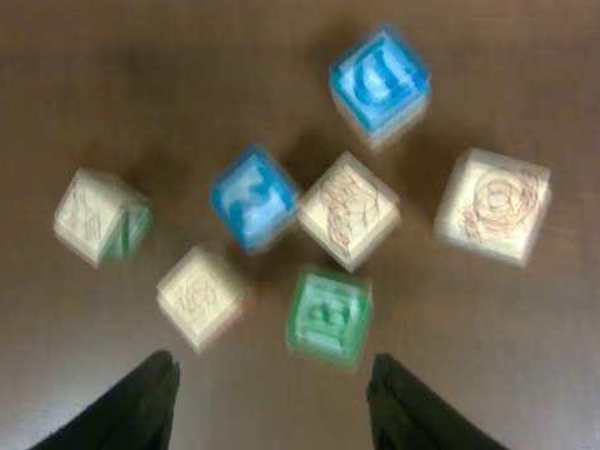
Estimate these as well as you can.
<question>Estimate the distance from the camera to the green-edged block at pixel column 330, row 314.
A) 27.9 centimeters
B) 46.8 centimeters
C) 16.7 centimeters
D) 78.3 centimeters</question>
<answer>C</answer>
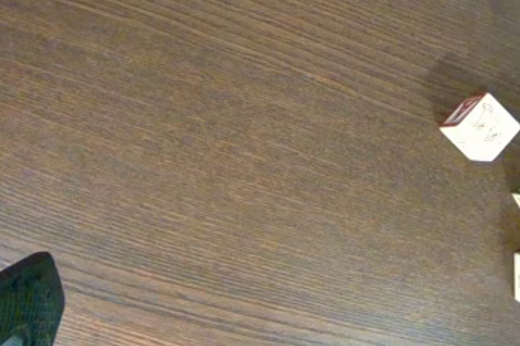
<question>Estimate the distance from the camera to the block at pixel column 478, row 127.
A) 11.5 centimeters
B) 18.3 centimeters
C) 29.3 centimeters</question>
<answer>C</answer>
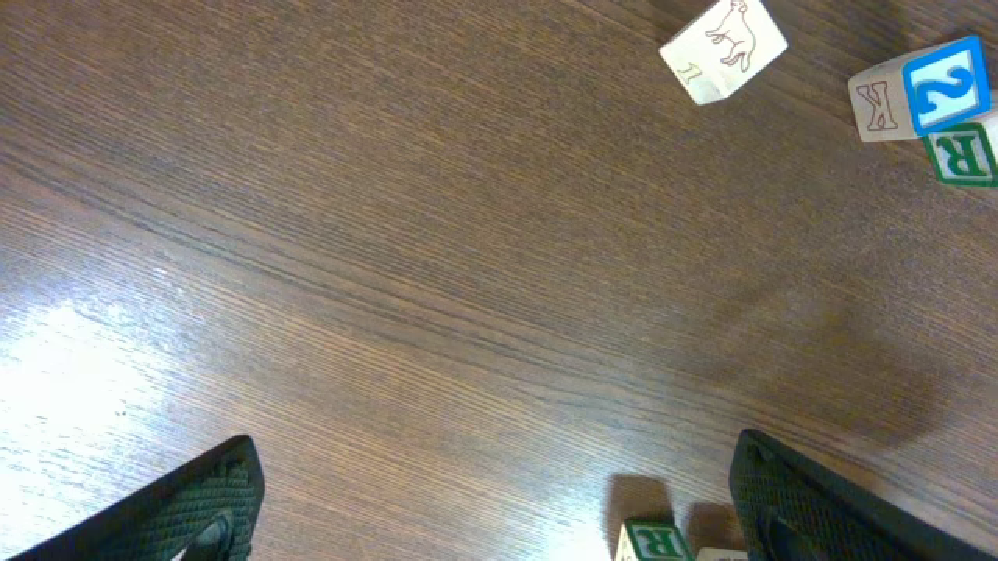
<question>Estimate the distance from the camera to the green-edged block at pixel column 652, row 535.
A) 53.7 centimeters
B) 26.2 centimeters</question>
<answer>B</answer>
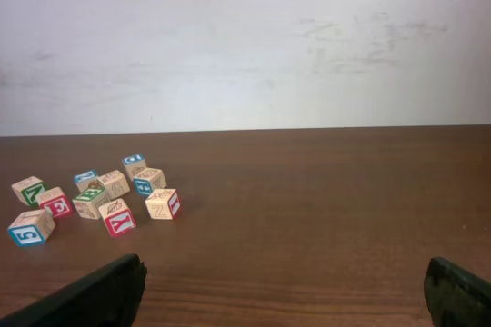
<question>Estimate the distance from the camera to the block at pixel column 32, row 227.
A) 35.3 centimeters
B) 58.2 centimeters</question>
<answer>A</answer>
